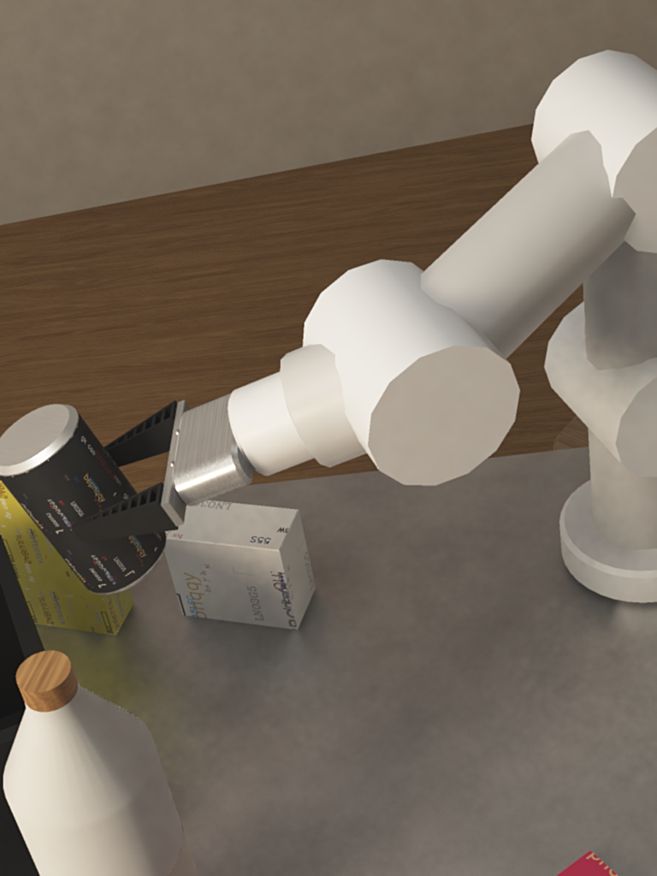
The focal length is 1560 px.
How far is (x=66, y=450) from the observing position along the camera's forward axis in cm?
99.1

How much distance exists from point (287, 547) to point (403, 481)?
296 millimetres

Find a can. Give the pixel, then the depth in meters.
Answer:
(72, 493), 1.002 meters

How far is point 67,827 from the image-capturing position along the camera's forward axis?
85.4 cm

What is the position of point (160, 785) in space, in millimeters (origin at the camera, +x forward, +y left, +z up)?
(891, 96, -198)

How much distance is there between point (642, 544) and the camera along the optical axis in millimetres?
1230

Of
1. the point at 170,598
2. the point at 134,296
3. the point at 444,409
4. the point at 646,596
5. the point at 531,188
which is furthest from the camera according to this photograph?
the point at 134,296

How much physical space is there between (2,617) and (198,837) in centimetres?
22.3

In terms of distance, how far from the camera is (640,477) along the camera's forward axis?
1186mm

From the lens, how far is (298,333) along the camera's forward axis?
304.9 centimetres

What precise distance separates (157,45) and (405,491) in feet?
7.173

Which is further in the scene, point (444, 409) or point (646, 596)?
point (646, 596)

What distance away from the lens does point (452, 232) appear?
3250 mm

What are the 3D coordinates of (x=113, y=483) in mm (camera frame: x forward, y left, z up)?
(1023, 141, -30)

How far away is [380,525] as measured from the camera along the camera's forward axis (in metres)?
1.351

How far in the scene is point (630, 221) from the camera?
1013 millimetres

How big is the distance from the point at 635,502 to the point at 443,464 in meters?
0.300

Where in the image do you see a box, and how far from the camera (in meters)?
(241, 564), 1.236 meters

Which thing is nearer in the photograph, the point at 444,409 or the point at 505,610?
the point at 444,409
